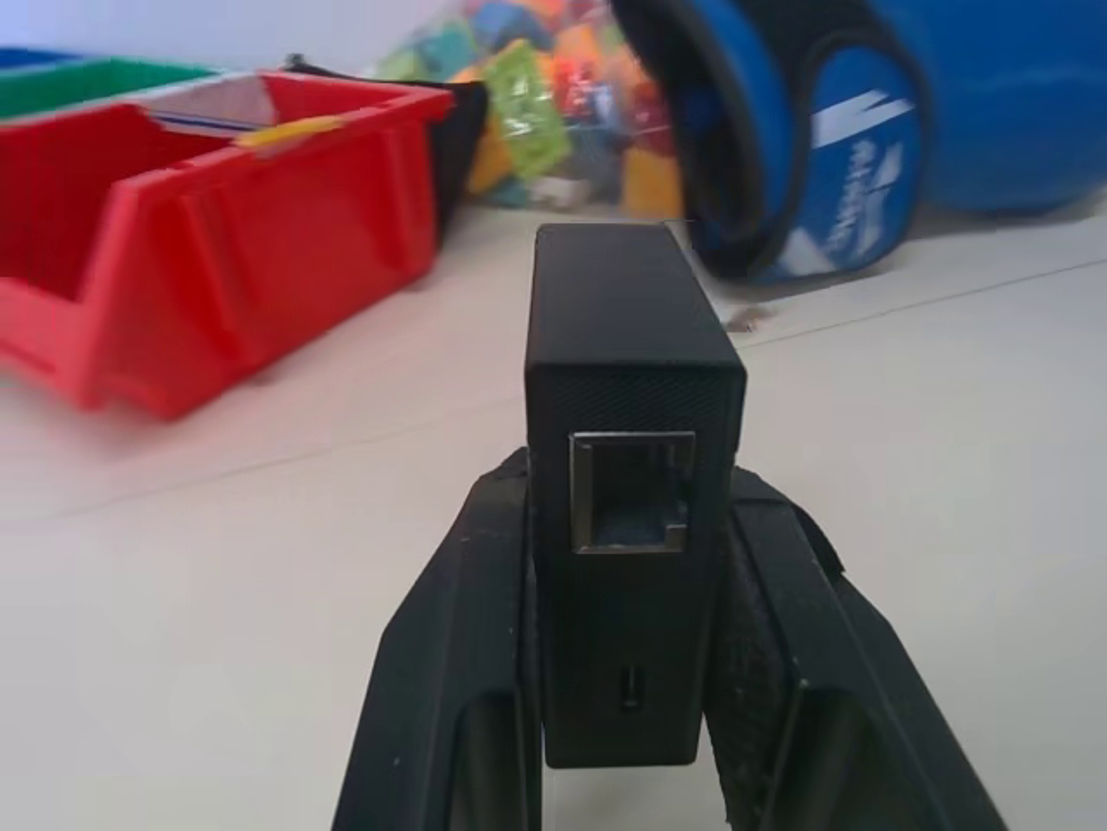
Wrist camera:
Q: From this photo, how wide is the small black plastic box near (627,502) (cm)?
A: That'd be about 1.9 centimeters.
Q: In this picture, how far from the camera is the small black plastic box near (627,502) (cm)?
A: It's roughly 6.8 centimeters from the lens.
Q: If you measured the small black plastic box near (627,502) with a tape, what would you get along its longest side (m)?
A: It comes to about 0.071 meters.
